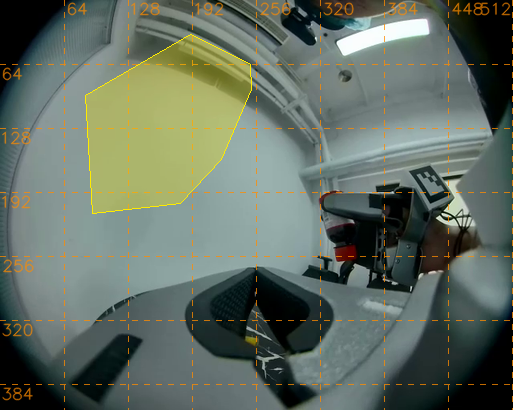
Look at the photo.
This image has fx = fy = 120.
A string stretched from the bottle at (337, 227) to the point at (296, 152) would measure 2.3 m.
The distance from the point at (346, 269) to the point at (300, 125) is 2.3 m.
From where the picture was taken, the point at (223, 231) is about 1.0 m away.
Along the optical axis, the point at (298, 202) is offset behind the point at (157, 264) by 1.3 m.
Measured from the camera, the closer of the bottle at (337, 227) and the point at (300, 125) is the bottle at (337, 227).
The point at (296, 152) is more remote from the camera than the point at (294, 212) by 0.3 m.
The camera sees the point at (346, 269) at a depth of 1.2 m.
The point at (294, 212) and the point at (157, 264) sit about 1.7 m from each other.
